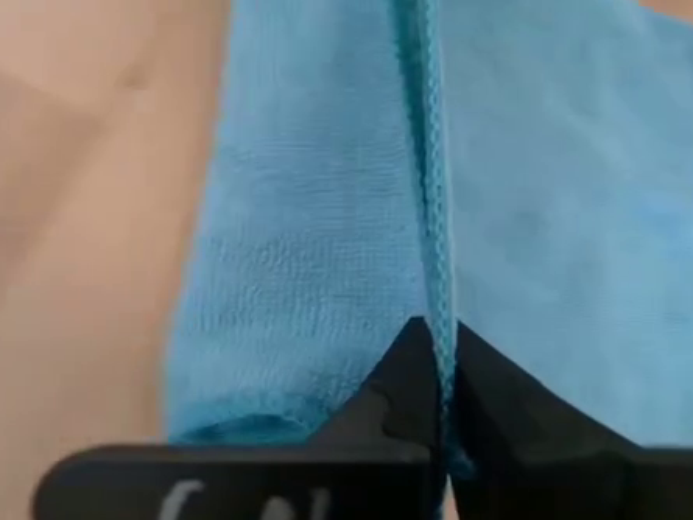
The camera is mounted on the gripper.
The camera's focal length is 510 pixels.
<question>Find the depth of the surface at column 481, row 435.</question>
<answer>Around 66 millimetres</answer>
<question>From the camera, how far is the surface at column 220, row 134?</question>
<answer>Around 151 millimetres</answer>
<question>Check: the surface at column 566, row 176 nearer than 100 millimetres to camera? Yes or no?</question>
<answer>No</answer>
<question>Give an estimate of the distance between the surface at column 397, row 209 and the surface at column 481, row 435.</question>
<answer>Around 91 millimetres</answer>
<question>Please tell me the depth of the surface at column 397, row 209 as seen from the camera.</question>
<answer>Around 148 millimetres</answer>
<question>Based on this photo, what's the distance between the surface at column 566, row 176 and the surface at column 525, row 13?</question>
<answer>Around 64 millimetres</answer>
